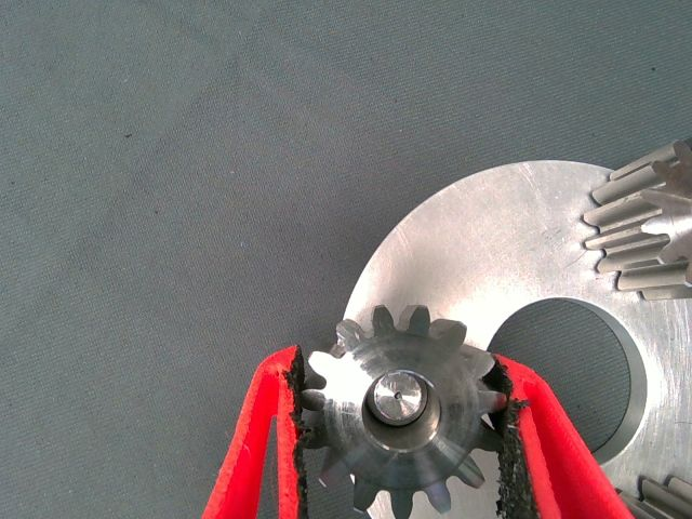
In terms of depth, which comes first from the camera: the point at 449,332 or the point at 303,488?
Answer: the point at 303,488
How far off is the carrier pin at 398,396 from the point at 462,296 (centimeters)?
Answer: 5 cm
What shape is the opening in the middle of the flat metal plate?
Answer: The opening is round.
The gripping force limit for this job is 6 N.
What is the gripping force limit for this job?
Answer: The gripping force limit is 6 N.
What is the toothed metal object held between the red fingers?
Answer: A metal gear
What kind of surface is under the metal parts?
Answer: A dark grey, fabric-like surface
